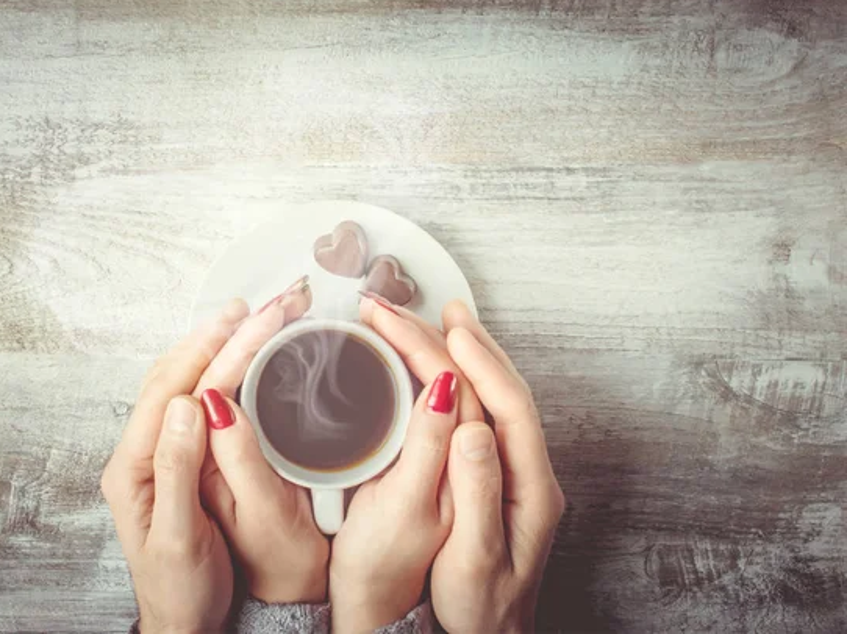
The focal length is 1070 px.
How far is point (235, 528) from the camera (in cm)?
50.7
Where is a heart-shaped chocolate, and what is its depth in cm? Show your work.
Position in the image: (343, 250)
Edges: (316, 261), (366, 239)
Size in the image = sqrt((366 - 316)^2 + (261 - 239)^2) = 55 px
True size: about 2.6 cm
Distance from the camera = focal length * true size / size in the image = 1070 * 2.6 / 55 = 50.6 cm
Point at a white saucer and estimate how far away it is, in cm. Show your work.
Position in the image: (330, 292)
Edges: (211, 267), (452, 261)
Size in the image = sqrt((452 - 211)^2 + (267 - 261)^2) = 241 px
True size: about 11.6 cm
Distance from the camera = focal length * true size / size in the image = 1070 * 11.6 / 241 = 51.5 cm
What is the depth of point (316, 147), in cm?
56.3
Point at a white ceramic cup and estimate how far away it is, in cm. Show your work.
Position in the image: (349, 475)
Edges: (330, 320), (335, 533)
Size in the image = sqrt((335 - 330)^2 + (533 - 320)^2) = 213 px
True size: about 9.6 cm
Distance from the camera = focal length * true size / size in the image = 1070 * 9.6 / 213 = 48.2 cm
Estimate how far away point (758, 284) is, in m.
0.57
